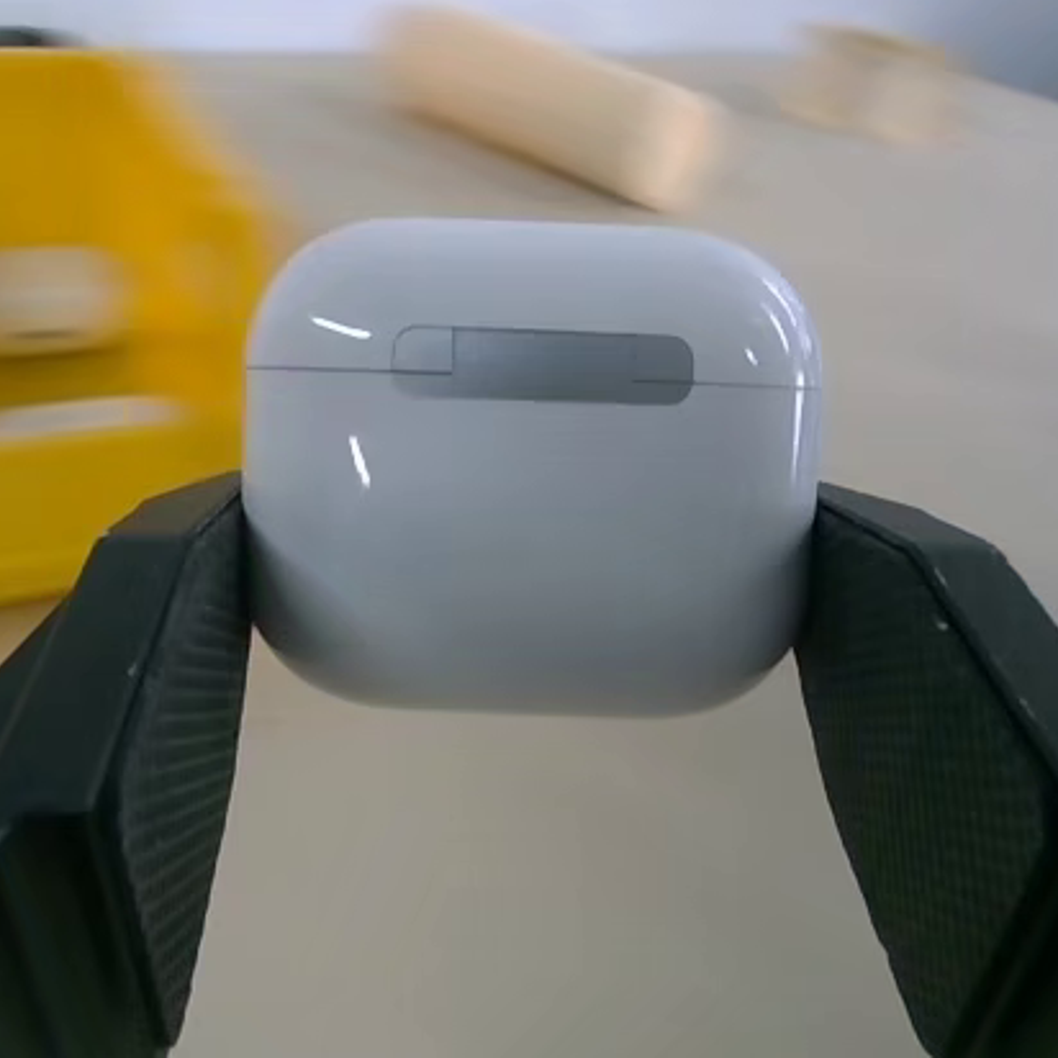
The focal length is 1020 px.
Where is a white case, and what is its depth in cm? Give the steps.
Pixel: (530, 473)
Edge pixels: (244, 455), (814, 477)
Span in pixels = sqrt((814 - 244)^2 + (477 - 455)^2) = 570 px
Actual span ≈ 4.9 cm
Depth = focal length * actual span / span in pixels = 1020 * 4.9 / 570 = 8.8 cm
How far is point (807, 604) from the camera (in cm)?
9.1
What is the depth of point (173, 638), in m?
0.071
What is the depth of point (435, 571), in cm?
8.8
